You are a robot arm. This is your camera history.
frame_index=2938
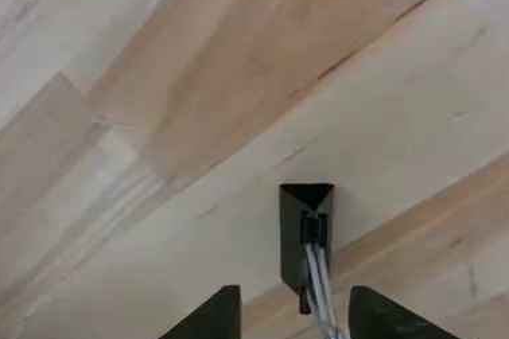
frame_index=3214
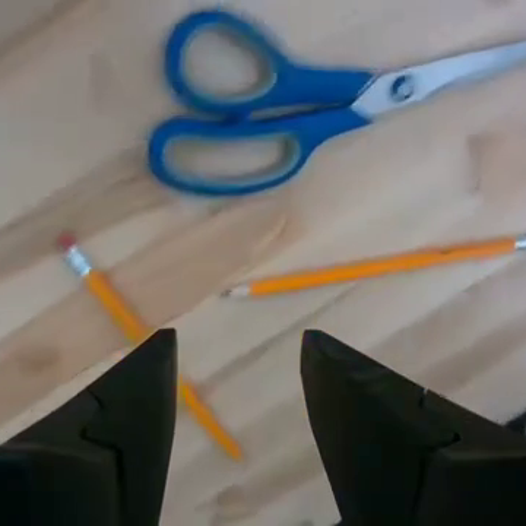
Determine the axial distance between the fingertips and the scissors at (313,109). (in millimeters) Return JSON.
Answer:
{"estimate_mm": 83}
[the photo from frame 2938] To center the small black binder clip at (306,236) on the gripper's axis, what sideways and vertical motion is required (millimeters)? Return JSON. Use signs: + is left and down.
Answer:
{"left_mm": -1, "down_mm": -22}
